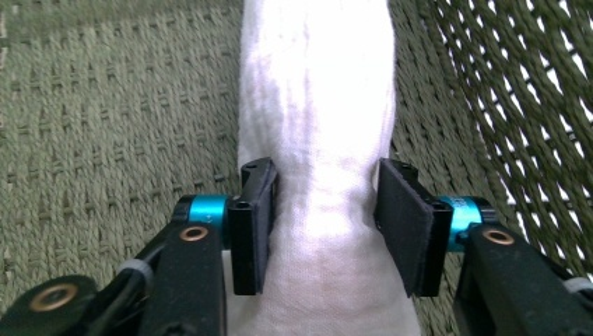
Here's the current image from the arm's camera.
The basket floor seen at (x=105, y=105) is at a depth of 159mm.
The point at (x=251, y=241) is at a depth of 74mm.
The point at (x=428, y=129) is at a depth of 164mm.
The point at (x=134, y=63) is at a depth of 165mm.
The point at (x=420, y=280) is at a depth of 74mm.
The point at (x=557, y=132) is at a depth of 122mm.
